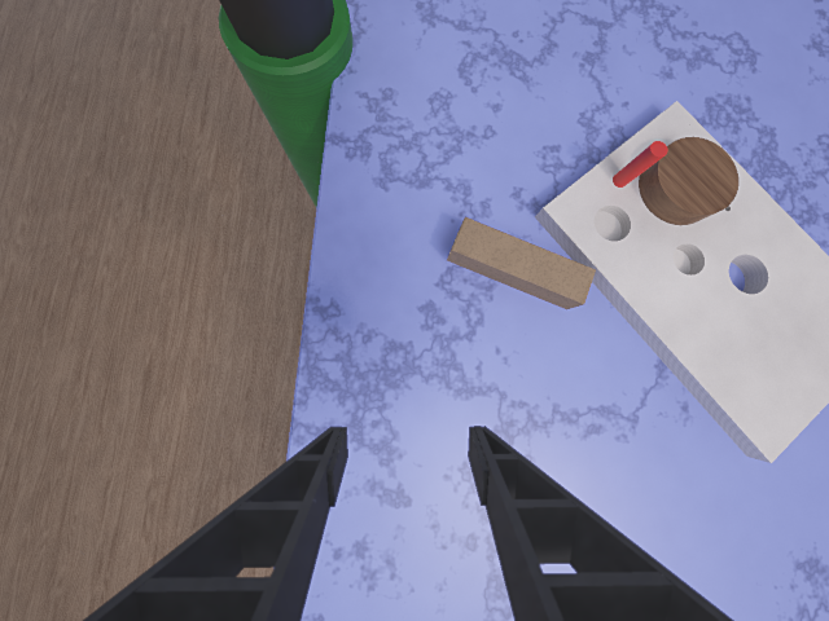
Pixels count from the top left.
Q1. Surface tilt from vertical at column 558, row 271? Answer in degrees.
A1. 90°

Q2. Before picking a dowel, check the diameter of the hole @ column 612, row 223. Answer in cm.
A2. 2.5 cm

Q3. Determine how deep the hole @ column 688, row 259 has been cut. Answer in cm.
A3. 1.1 cm

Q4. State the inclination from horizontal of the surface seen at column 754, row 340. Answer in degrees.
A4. 0°

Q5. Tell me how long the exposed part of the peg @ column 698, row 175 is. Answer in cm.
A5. 1.7 cm

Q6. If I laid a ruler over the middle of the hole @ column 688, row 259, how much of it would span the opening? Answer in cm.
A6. 2.2 cm

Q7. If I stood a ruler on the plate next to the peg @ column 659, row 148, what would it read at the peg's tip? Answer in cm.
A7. 3.4 cm

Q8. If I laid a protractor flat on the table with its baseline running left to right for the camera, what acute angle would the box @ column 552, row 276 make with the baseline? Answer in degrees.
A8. 22°

